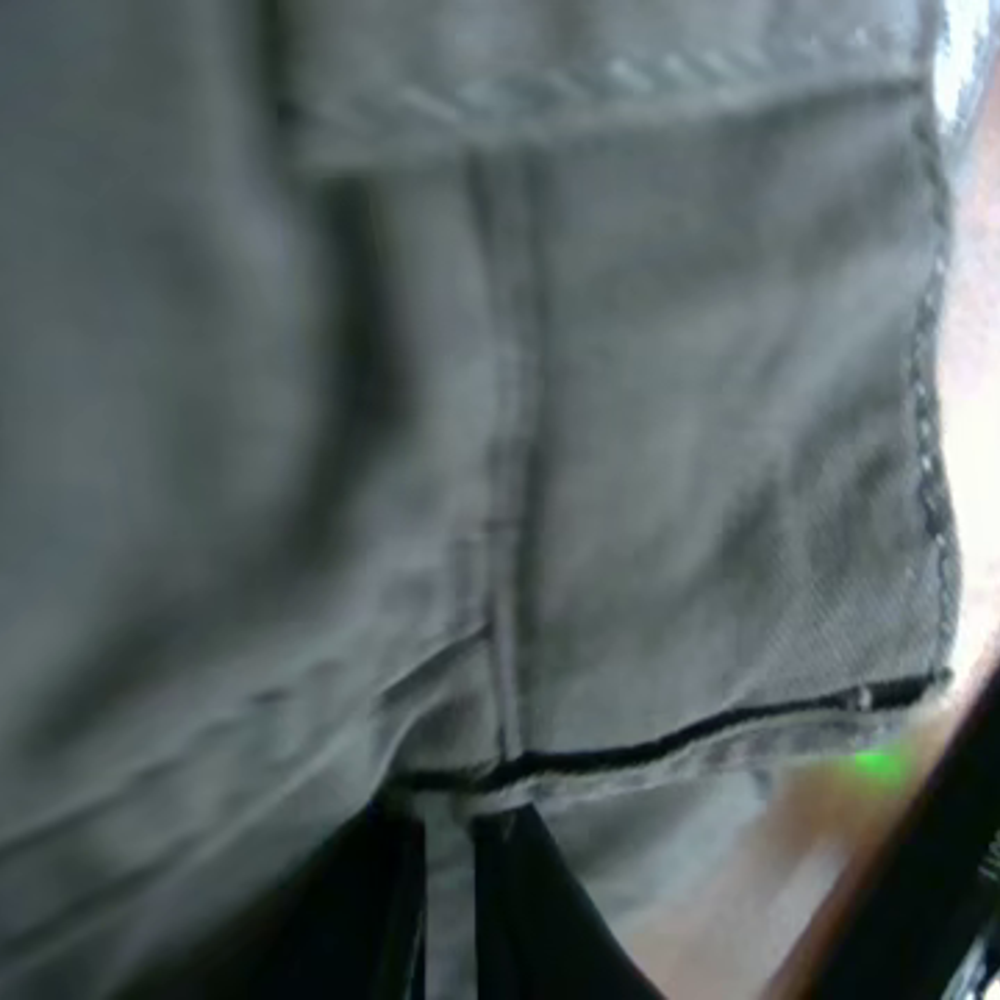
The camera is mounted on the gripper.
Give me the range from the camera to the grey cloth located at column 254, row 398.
7.8 centimeters
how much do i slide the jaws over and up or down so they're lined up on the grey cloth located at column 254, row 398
Left: 1.7 centimeters, then up: 4.6 centimeters
